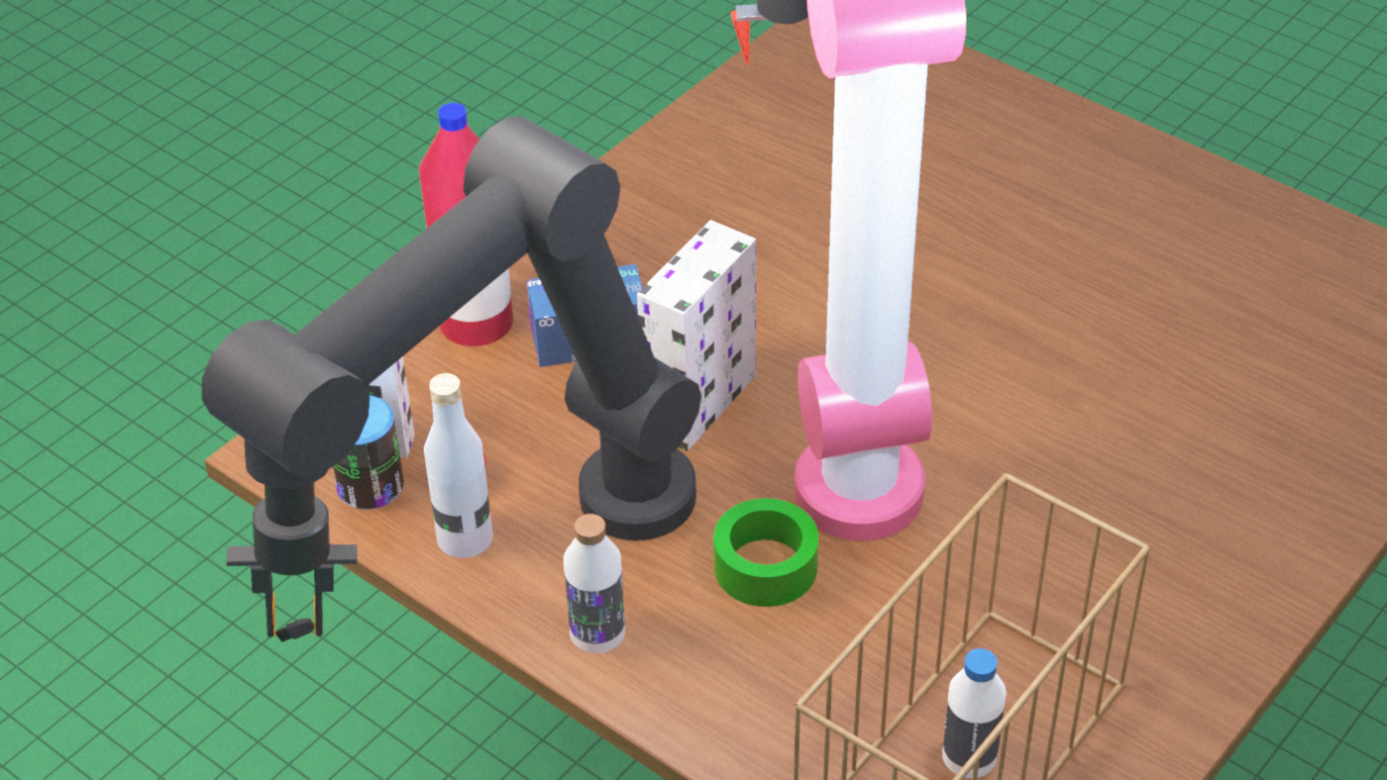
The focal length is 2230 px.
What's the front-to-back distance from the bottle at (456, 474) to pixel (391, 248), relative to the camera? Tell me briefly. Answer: 4.6 feet farther.
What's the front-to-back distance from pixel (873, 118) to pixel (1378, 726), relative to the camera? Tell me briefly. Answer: 3.1 feet farther.
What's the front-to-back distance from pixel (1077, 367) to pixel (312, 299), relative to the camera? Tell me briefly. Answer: 3.3 feet farther.
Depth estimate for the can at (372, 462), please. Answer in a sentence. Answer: Its depth is about 7.8 feet.
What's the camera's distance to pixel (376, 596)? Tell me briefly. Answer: About 10.3 feet.
